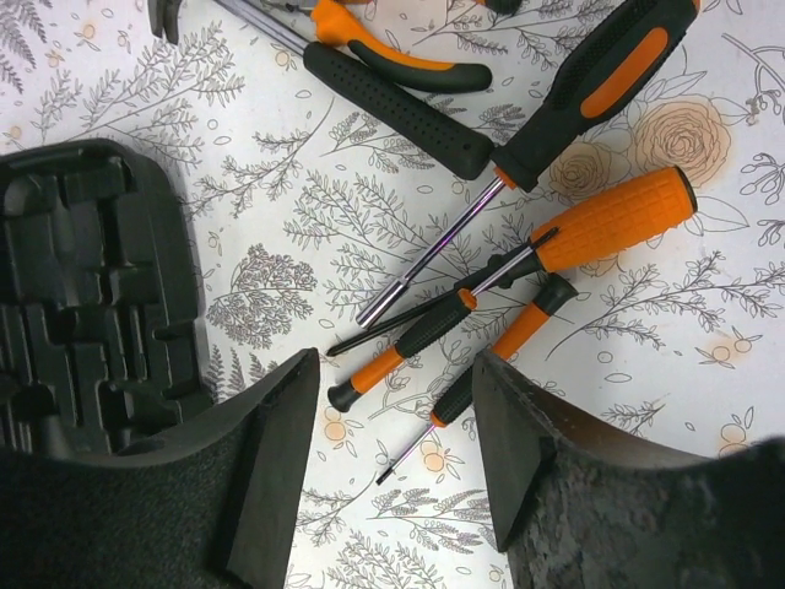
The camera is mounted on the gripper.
> If only the right half of the picture were kept, would the orange-and-black screwdriver @ x=647, y=205 be cropped out?
no
> After mirroring the image left-to-right, is the orange-and-black screwdriver @ x=647, y=205 on the left or right side?
left
